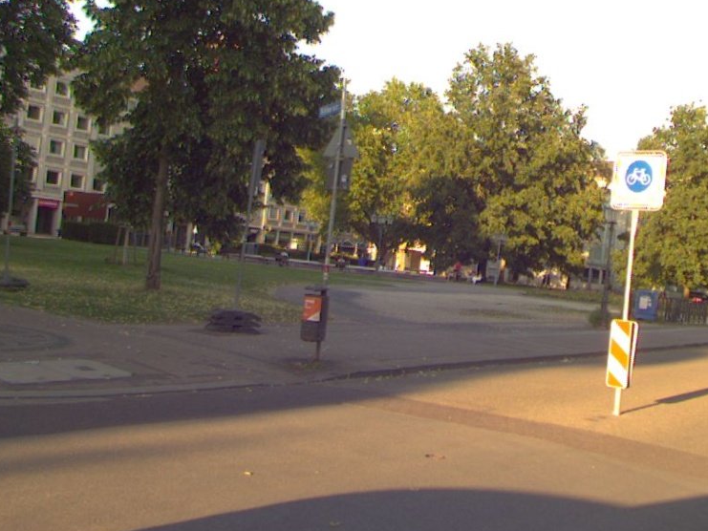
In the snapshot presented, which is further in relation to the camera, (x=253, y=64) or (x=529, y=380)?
(x=253, y=64)

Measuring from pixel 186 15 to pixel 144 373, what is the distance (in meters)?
10.4

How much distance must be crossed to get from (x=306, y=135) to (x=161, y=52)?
10.0 ft

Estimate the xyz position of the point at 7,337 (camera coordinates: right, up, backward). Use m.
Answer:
(-4.31, -0.87, -12.32)

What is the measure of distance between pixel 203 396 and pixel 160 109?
9.07 m

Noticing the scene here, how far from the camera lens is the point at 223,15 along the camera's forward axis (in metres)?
17.7

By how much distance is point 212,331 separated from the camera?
15242mm

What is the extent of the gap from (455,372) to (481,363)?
3.95ft

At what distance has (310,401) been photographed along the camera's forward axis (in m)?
10.4

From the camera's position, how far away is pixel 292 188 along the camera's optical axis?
62.0ft

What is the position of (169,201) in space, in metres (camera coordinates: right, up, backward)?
(-3.61, 1.21, -19.08)

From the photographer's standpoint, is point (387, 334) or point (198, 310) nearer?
point (198, 310)

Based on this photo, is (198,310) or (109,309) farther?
(198,310)

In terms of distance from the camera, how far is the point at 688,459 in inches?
344

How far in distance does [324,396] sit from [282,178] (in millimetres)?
8664

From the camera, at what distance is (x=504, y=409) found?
36.1ft

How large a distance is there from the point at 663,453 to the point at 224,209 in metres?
11.5

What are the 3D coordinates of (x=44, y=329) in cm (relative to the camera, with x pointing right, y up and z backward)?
(-429, -86, -1366)

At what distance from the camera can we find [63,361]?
10905mm

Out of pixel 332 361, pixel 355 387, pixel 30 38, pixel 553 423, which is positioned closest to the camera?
pixel 553 423

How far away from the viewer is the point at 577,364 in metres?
18.5

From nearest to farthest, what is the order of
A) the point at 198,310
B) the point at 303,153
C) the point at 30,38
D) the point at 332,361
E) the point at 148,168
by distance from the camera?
1. the point at 332,361
2. the point at 198,310
3. the point at 303,153
4. the point at 148,168
5. the point at 30,38

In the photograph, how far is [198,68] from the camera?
59.9 feet
